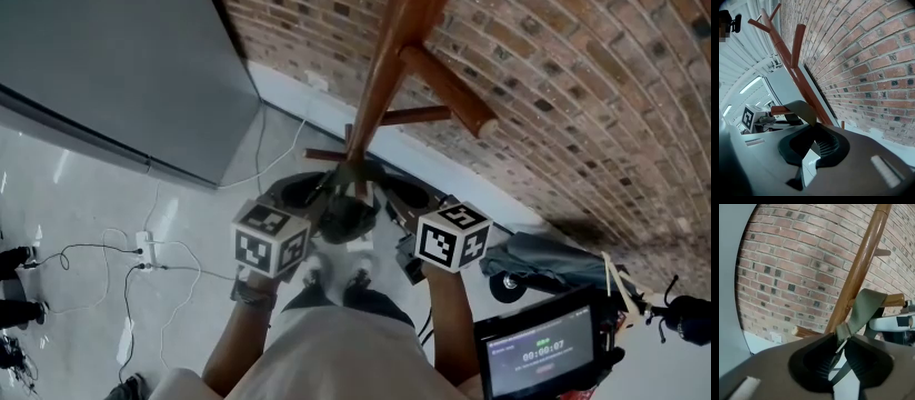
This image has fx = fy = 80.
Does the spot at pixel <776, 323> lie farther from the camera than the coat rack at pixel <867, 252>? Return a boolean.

True

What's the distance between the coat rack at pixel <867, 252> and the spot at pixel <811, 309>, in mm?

473

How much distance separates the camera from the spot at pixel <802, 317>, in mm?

567

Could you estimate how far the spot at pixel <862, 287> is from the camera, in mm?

461

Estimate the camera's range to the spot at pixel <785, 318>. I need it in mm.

578

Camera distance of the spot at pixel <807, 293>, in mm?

493

